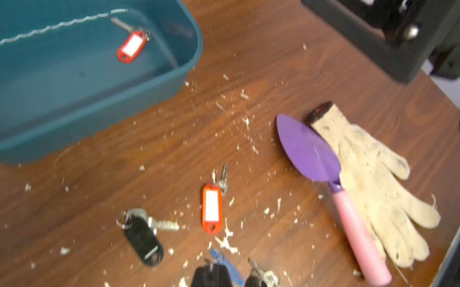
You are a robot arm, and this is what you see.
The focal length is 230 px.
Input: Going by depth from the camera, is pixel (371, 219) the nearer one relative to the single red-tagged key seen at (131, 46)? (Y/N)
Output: N
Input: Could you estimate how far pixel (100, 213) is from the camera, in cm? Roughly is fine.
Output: 22 centimetres
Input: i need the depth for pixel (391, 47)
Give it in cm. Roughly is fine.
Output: 14 centimetres
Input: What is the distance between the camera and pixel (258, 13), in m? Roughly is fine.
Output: 0.40 metres
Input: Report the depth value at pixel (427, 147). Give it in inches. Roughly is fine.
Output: 17 inches
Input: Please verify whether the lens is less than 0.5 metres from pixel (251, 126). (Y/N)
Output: Y
